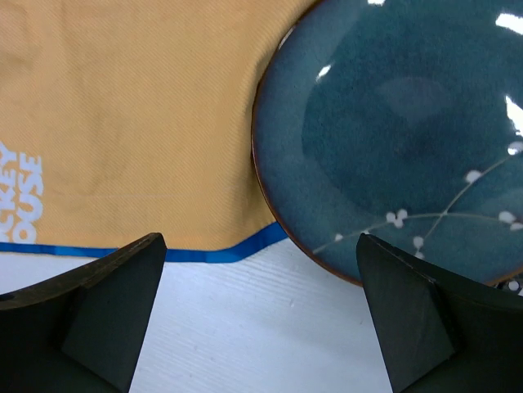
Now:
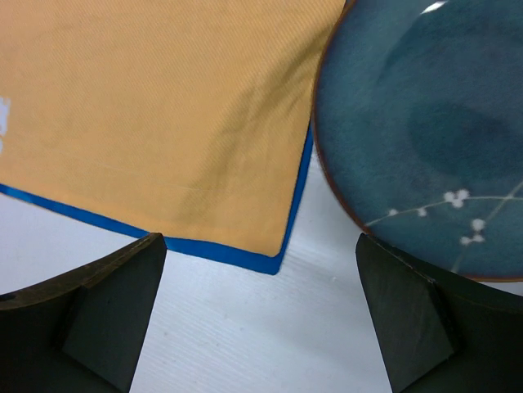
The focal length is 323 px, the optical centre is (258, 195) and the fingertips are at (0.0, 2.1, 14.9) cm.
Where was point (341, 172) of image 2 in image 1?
[286, 203]
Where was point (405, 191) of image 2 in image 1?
[349, 216]
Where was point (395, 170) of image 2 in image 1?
[338, 196]
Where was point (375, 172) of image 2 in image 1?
[319, 199]
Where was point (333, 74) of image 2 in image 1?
[269, 112]
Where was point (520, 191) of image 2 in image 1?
[453, 207]
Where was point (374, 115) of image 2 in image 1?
[313, 145]
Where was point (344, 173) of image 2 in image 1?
[288, 204]
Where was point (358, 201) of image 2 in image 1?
[303, 229]
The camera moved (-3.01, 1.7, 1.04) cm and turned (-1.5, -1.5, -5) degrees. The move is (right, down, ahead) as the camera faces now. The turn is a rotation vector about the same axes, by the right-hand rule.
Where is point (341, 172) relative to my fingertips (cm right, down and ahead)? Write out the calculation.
In image 1: (286, 203)
Lens distortion: small
Corrected for the turn = (286, 203) rotated by (1.5, 1.5, 5) degrees = (294, 197)
Parallax in x = 294 - 341 = -47 px
Pixels from centre = 294 - 258 = 36 px
Depth = (focal length * move right - pixels from centre * move ahead) / parallax = (323 * (-3.01) - 36 * 1.04) / (-47) = (-972.23 - 37.44) / (-47) = -1009.67 / (-47) = 21.5 cm
Right of the camera = (x - centre x) * depth / focal length = (341 - 258) * 21.5 / 323 = 5.5 cm
Down from the camera = (y - centre y) * depth / focal length = (172 - 195) * 21.5 / 323 = -1.5 cm
From the fingertips = (right, down, depth) - fingertips = (5.5, -1.5, 21.5) - (0.0, 2.1, 14.9) = (5.5, -3.6, 6.6) cm
Between the fingers? no
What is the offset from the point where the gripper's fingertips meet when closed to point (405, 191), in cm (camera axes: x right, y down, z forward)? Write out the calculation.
In image 1: (349, 216)
Lens distortion: small
Corrected for the turn = (349, 216) rotated by (1.5, 1.5, 5) degrees = (356, 216)
Parallax in x = 356 - 405 = -49 px
Pixels from centre = 356 - 258 = 98 px
Depth = (focal length * move right - pixels from centre * move ahead) / parallax = (323 * (-3.01) - 98 * 1.04) / (-49) = (-972.23 - 101.92) / (-49) = -1074.15 / (-49) = 21.9 cm
Right of the camera = (x - centre x) * depth / focal length = (405 - 258) * 21.9 / 323 = 10.0 cm
Down from the camera = (y - centre y) * depth / focal length = (191 - 195) * 21.9 / 323 = -0.3 cm
From the fingertips = (right, down, depth) - fingertips = (10.0, -0.3, 21.9) - (0.0, 2.1, 14.9) = (10.0, -2.4, 7.0) cm
Between the fingers? no
